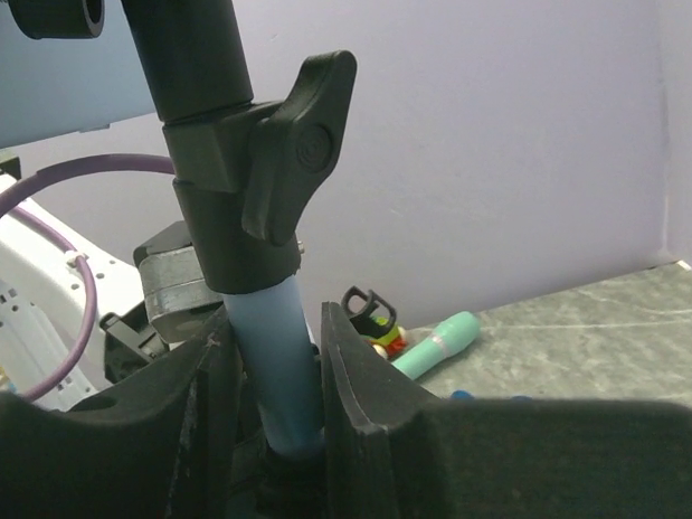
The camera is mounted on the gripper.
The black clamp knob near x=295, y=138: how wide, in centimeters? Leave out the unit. 1.8
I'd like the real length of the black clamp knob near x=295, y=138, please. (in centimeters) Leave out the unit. 4.5
